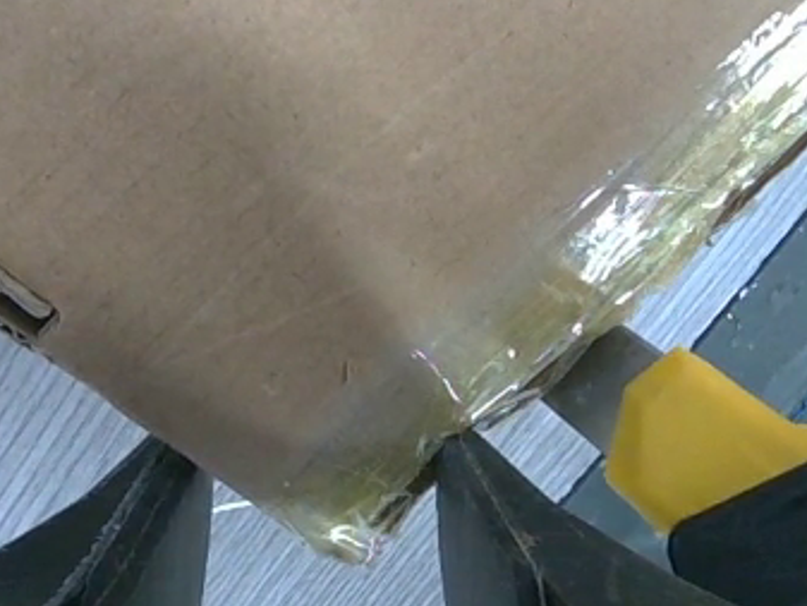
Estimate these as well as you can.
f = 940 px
Is the box at (302, 85) at a distance of less than 2 inches from the tips of the gripper fingers? Answer yes or no.
no

